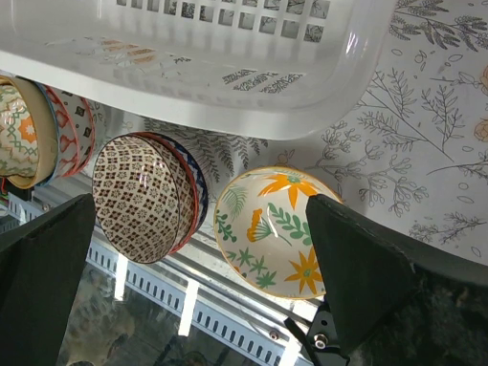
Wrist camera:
For the flower bowl located at (277,233), what's the left/right correction for the gripper? Give it in m.
Answer: 0.074 m to the right
Where along the depth axis is the flower bowl located at (277,233), counting from the camera? Give it in m.
Answer: 0.370 m
